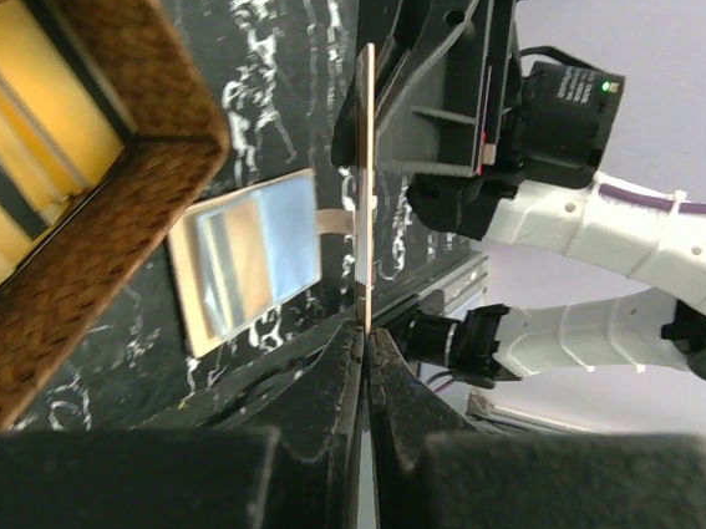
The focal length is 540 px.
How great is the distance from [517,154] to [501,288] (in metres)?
0.61

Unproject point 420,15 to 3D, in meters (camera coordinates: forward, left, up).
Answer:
(0.224, -0.028, 0.104)

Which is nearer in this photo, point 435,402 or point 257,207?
point 435,402

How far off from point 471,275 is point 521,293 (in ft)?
0.34

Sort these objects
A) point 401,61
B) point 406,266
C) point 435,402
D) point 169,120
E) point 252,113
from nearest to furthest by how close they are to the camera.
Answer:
point 435,402
point 401,61
point 169,120
point 252,113
point 406,266

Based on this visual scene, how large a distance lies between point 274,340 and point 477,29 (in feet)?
1.01

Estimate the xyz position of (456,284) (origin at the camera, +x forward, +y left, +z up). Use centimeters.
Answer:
(81.5, -15.8, -3.0)

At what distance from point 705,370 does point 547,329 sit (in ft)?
0.51

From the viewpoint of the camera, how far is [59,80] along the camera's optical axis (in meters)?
0.26

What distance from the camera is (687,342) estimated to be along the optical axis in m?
0.40

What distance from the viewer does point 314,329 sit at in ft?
1.68

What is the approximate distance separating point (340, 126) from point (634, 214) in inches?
10.12

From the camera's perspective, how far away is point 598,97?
0.29 metres

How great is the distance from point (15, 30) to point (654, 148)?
0.75 metres

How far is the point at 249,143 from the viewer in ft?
1.33

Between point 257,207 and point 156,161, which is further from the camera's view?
point 257,207

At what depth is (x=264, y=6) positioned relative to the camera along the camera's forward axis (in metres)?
0.40

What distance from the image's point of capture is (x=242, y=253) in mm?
400

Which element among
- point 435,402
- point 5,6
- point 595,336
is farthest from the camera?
point 595,336

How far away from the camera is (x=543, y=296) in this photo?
0.87 meters

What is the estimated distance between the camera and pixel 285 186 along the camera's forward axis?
434mm

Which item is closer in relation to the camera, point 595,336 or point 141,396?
point 141,396

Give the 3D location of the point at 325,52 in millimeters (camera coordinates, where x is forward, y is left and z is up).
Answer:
(470, 23, 184)
